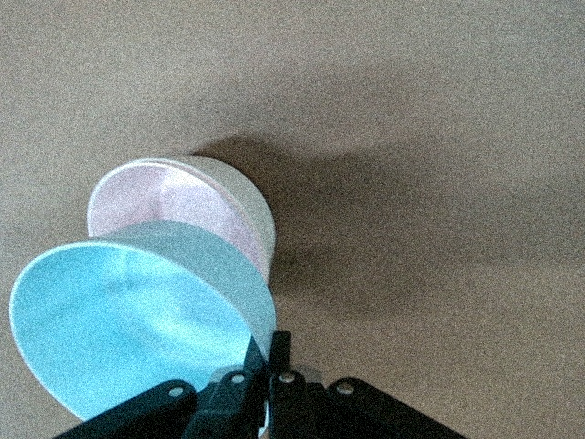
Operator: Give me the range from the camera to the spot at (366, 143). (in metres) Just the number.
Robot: 0.212
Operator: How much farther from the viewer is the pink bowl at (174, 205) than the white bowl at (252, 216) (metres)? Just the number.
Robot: 0.047
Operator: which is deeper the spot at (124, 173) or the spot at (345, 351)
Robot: spot at (345, 351)
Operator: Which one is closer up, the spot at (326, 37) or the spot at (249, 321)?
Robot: spot at (249, 321)
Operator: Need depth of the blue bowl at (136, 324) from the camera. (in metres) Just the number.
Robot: 0.191
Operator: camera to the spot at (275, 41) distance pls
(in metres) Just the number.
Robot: 0.201
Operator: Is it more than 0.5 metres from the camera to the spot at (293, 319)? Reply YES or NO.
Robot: NO
